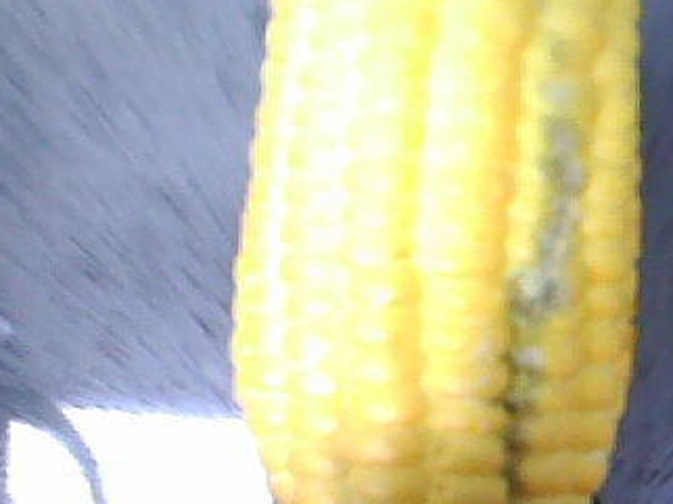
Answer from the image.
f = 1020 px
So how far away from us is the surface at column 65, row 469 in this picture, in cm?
21.9
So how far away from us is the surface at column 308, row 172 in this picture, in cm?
9.4
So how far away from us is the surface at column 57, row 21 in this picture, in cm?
21.5
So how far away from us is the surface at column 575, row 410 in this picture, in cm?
9.0
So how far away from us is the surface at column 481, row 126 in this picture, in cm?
8.8
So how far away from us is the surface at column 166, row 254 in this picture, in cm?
21.6
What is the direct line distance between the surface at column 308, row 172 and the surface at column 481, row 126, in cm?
1.7
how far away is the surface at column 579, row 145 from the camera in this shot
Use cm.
9.0
